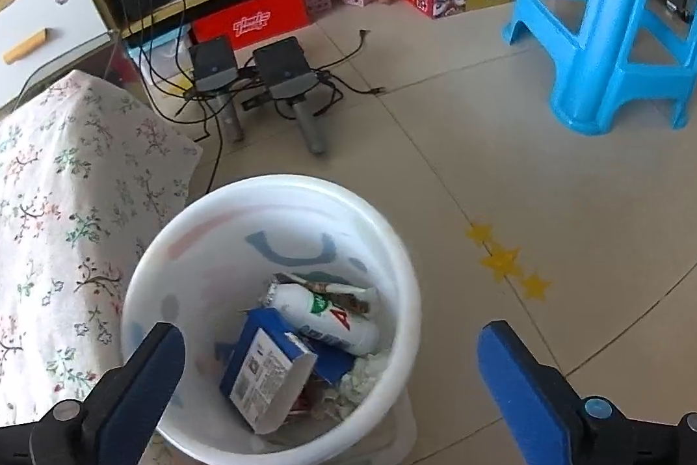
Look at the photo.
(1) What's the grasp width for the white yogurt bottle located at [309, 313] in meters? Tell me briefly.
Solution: roughly 0.033 metres
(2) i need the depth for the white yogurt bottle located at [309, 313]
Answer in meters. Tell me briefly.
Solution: Depth: 0.318 metres.
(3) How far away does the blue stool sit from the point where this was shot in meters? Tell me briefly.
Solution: Close to 0.549 metres.
